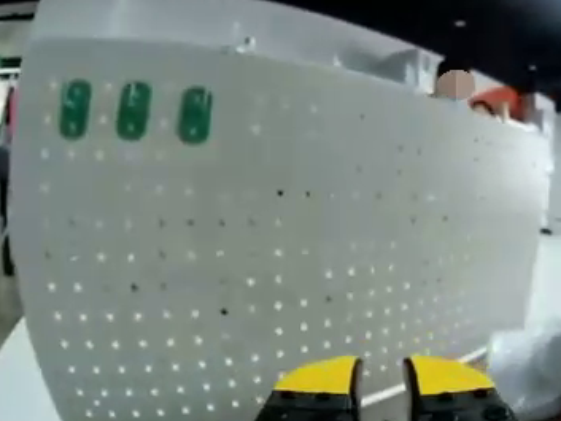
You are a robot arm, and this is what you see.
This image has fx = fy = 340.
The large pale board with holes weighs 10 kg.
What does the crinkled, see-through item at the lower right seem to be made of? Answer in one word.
Plastic
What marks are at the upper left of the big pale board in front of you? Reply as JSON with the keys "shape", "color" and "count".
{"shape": "rounded oblong", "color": "green", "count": 3}
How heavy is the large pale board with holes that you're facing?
The large pale board weighs 10 kg.
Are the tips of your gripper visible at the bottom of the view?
Yes, they are.
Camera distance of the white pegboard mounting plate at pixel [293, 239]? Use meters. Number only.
0.30
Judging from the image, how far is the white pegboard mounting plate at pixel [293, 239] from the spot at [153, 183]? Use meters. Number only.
0.13
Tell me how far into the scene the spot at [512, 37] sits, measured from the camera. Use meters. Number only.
2.58
